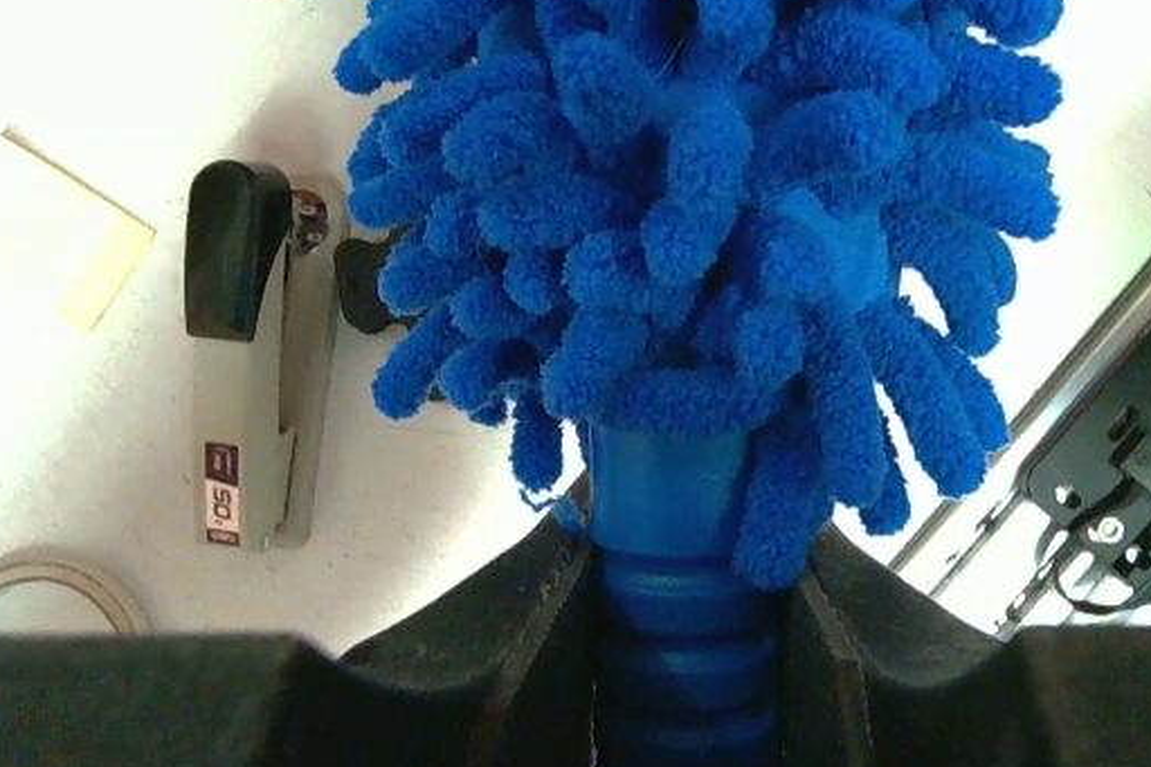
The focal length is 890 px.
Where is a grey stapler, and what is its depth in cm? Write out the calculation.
Position in the image: (259, 284)
Opposite edges: (231, 548), (273, 168)
Span in pixels = sqrt((273 - 231)^2 + (548 - 168)^2) = 382 px
Actual span ≈ 14.3 cm
Depth = focal length * actual span / span in pixels = 890 * 14.3 / 382 = 33.3 cm
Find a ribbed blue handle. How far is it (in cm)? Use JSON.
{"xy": [689, 763], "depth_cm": 10.6}
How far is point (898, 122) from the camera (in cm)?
9.1
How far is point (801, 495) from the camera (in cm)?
10.5
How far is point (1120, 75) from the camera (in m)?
0.350
